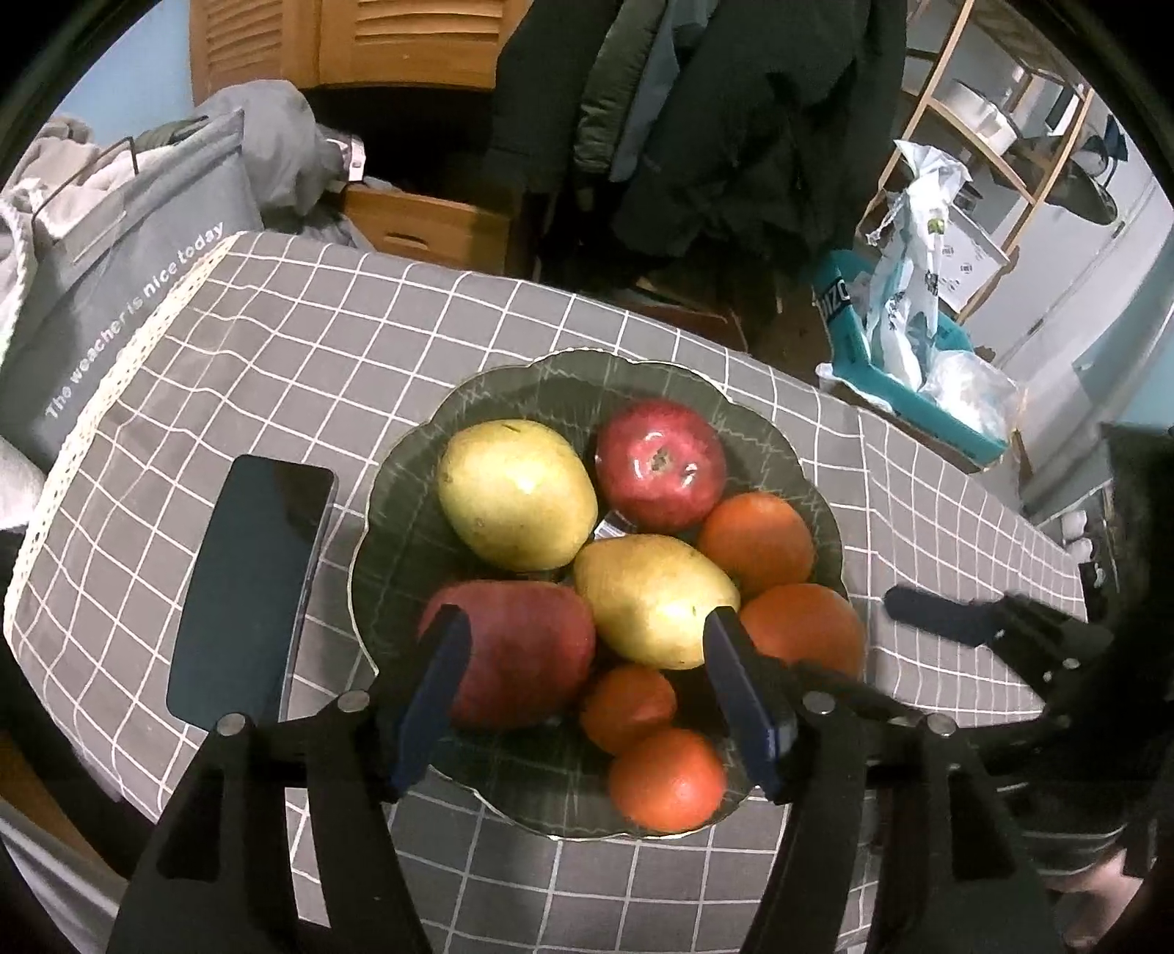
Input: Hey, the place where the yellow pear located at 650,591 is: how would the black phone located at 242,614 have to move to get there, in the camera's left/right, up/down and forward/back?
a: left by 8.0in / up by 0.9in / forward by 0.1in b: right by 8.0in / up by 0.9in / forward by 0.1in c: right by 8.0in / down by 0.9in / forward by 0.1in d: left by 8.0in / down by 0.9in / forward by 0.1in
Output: b
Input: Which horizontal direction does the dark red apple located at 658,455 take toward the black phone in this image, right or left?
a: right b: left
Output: b
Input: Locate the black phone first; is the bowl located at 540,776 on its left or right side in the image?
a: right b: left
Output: a
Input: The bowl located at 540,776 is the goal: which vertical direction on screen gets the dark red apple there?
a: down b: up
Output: a
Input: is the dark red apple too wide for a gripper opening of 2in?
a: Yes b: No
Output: a
